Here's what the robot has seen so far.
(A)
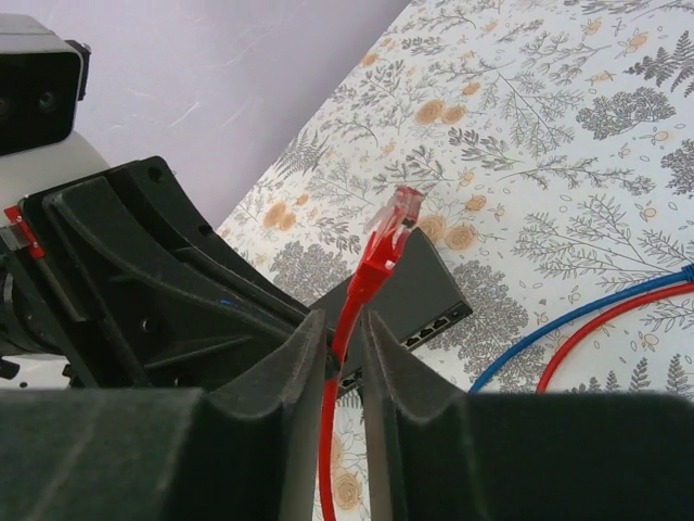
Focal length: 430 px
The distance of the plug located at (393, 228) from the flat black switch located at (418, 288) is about 0.28 metres.
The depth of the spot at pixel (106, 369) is 0.18 metres.
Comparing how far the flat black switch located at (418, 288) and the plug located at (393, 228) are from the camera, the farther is the flat black switch.
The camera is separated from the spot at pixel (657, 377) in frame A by 0.27 metres.
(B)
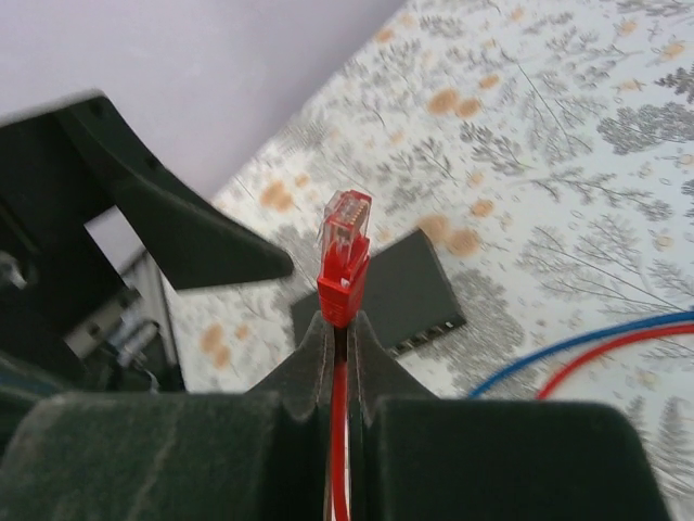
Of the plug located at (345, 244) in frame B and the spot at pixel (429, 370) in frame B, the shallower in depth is the plug located at (345, 244) in frame B.
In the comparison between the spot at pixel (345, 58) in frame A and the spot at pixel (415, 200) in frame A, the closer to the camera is the spot at pixel (415, 200) in frame A.
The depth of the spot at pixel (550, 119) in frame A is 0.41 metres.
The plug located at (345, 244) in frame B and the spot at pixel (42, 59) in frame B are 0.66 metres apart.
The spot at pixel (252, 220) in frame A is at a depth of 0.67 metres.
